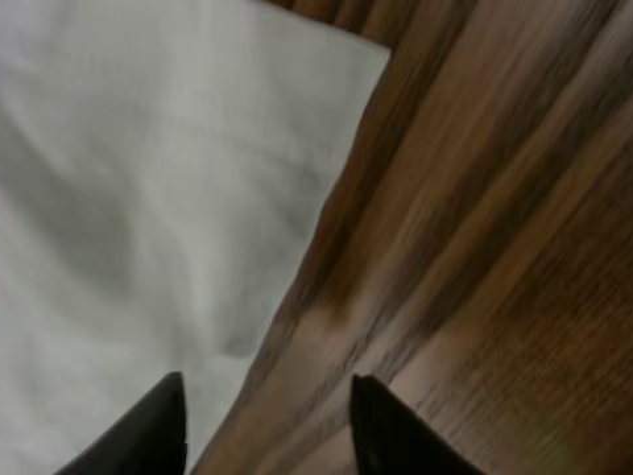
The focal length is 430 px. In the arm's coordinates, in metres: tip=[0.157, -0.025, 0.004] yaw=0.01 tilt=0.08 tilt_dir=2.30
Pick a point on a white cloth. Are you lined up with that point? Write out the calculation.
White cloth: at (107, 137)
Where the gripper would land: (281, 347)
Gap right in the picture ≈ -0.038 m
Gap up in the picture ≈ 0.053 m
Picture right, in the arm's axes = (cos(yaw), sin(yaw)) = (cos(0.01), sin(0.01)) = (1.000, 0.010)
Picture up, in the arm's axes = (-sin(yaw), cos(yaw)) = (-0.010, 1.000)
Move = gap right × picture right + gap up × picture up = -0.038 × (1.000, 0.010) + 0.053 × (-0.010, 1.000) = (-0.039, 0.053) m
Goal = tip + move = (0.157, -0.025) + (-0.039, 0.053) = (0.118, 0.028) m
Length of the move = √((-0.039)² + 0.053²) = 0.066 m
Lined up (within 0.02 m)? 0.066 ≥ 0.02, so no
